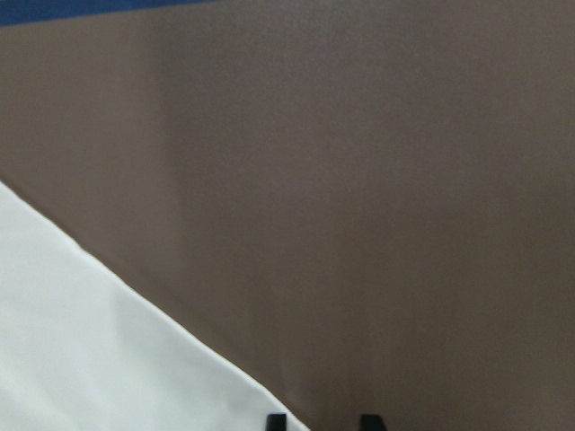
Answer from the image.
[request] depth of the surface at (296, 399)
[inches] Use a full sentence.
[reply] From where the picture was taken, the surface at (296, 399) is about 6.3 inches away.
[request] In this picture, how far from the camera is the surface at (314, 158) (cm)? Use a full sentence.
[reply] The surface at (314, 158) lies at roughly 15.7 centimetres from the camera.
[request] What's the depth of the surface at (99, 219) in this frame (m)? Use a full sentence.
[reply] From the viewpoint of this photo, the surface at (99, 219) is 0.163 metres away.
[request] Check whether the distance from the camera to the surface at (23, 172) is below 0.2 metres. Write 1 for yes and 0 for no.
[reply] 1
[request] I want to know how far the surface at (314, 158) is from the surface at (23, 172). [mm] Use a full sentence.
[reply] The straight-line distance between the surface at (314, 158) and the surface at (23, 172) is 115 millimetres.
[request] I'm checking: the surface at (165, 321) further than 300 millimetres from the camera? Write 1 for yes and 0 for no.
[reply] 0
